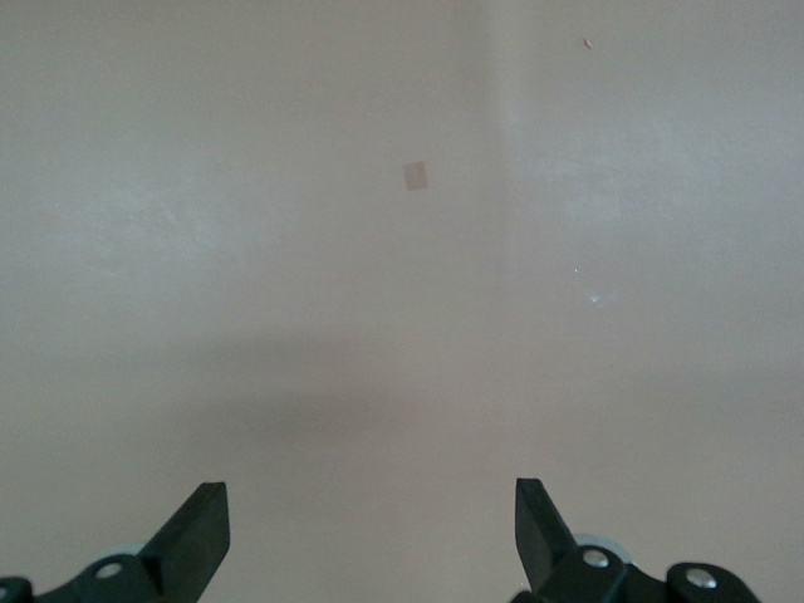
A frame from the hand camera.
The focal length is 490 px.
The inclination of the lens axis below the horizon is 82°.
